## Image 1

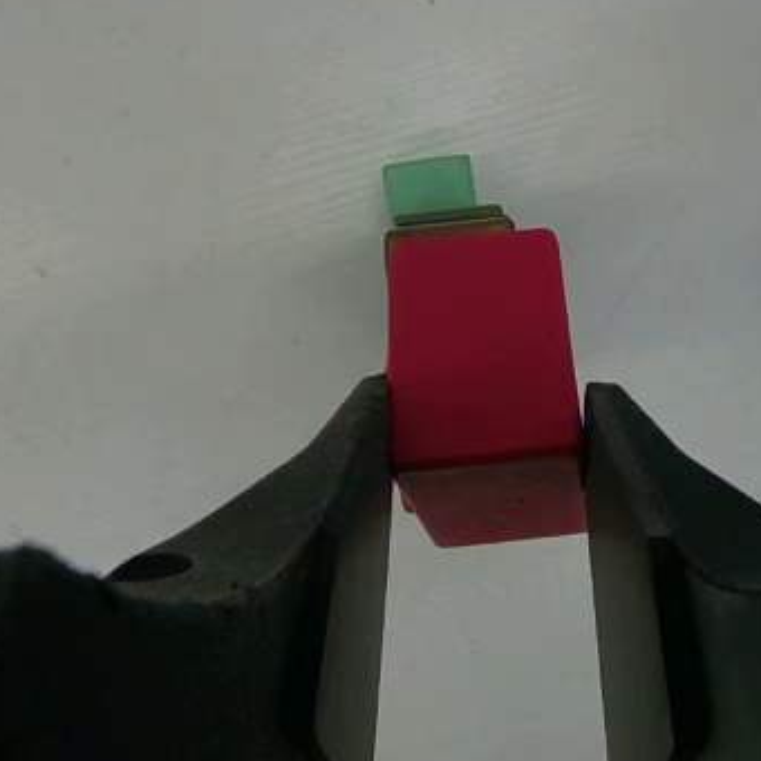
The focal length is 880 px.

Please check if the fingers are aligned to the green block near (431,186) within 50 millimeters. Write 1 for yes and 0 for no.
0
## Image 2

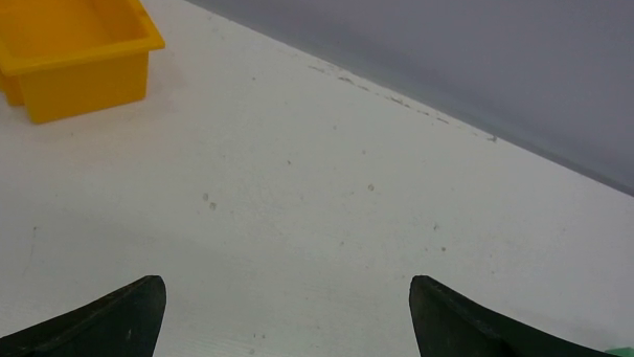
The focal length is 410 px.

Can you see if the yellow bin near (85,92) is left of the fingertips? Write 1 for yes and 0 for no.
1
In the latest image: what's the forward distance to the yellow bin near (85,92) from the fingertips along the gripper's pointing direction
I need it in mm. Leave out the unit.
250
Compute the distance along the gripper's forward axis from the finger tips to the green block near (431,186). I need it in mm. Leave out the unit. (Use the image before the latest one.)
133
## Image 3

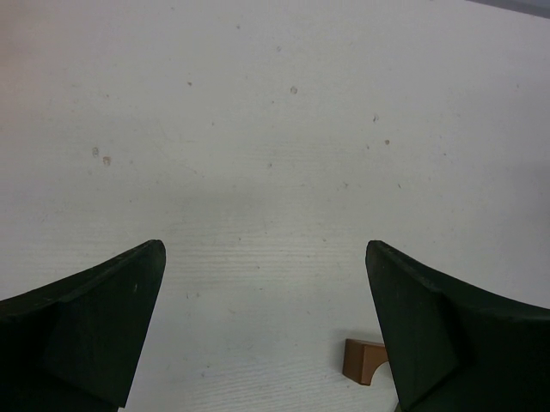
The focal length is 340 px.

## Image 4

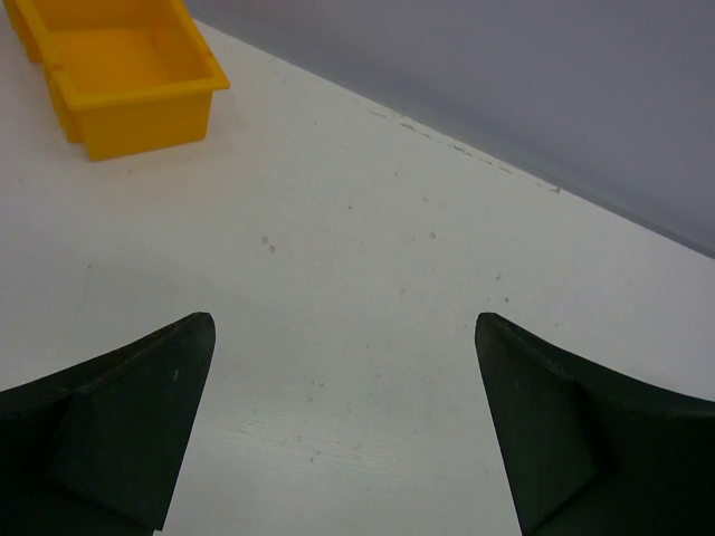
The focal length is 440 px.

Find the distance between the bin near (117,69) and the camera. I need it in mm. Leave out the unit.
415
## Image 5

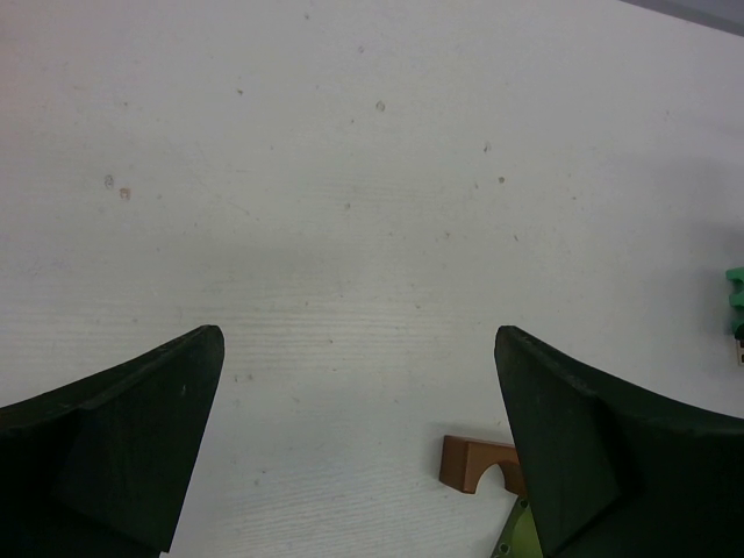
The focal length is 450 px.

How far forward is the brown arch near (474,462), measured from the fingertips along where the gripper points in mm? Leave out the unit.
19
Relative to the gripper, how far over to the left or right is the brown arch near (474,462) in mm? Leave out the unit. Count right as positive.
65
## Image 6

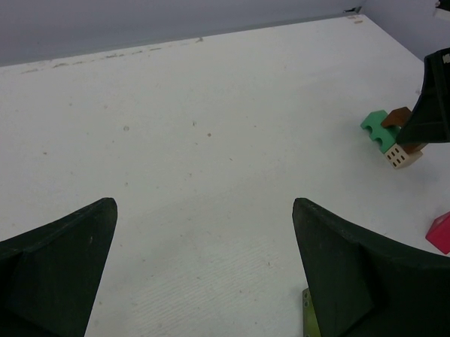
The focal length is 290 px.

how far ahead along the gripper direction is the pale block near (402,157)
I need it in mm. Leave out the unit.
214
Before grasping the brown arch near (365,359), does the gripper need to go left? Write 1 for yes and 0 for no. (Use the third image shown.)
0
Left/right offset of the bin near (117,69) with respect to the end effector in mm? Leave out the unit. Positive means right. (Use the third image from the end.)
-227
